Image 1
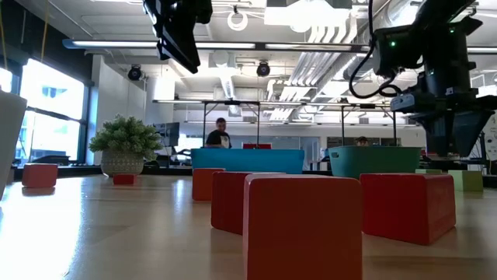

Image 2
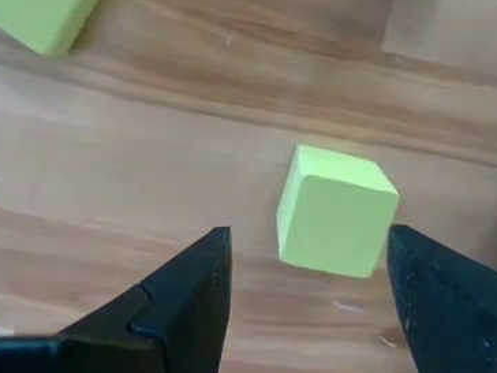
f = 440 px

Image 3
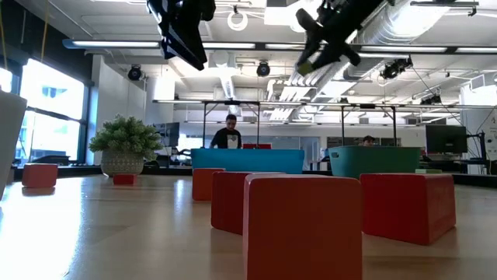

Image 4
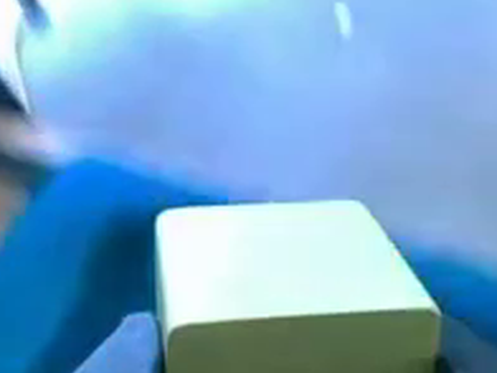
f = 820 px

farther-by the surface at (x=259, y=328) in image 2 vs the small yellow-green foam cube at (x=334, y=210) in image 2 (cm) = 5.9
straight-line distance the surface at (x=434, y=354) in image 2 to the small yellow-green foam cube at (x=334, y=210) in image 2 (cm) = 5.5
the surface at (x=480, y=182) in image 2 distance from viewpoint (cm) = 16.7
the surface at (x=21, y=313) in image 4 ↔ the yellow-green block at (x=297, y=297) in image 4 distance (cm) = 36.2
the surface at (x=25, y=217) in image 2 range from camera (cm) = 16.9
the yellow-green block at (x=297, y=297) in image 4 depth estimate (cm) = 9.1
